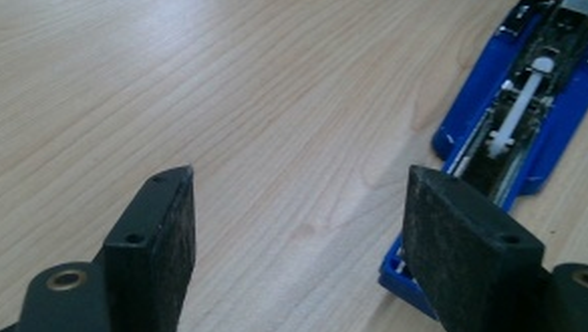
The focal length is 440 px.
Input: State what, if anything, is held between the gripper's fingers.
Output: Nothing; the fingers are open.
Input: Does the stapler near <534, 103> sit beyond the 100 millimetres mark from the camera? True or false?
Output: true
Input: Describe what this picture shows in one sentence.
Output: Two black gripper fingers are open above a light wood-grain surface, with a blue object that looks like an opened stapler lying at the right.
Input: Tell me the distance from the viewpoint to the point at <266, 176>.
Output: I'd estimate 197 millimetres.
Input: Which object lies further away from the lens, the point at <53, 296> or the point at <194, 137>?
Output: My answer is the point at <194, 137>.
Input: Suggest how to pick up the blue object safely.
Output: Grip its blue outer sides, avoiding the exposed mechanism.
